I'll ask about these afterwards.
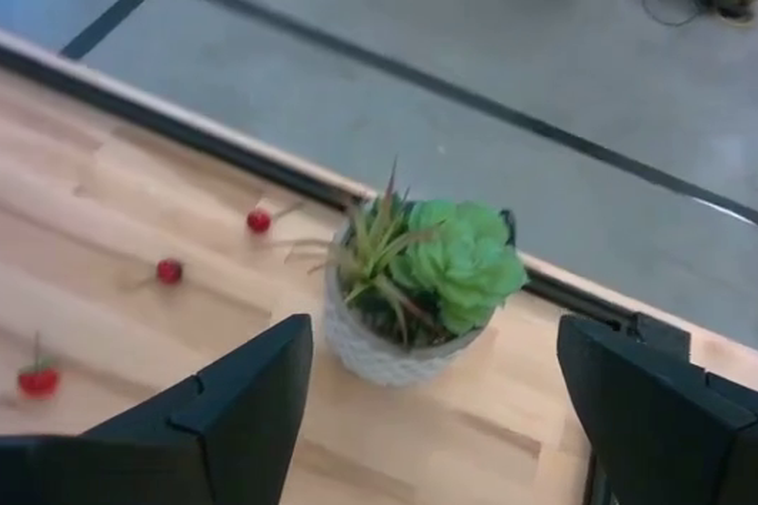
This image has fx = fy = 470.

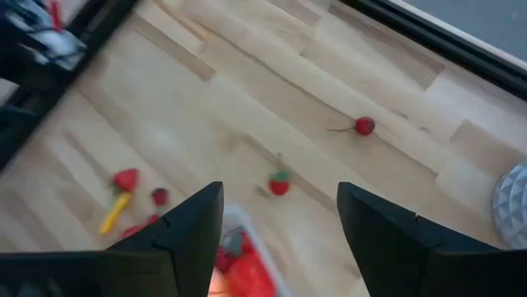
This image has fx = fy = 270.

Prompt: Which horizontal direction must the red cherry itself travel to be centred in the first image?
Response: right

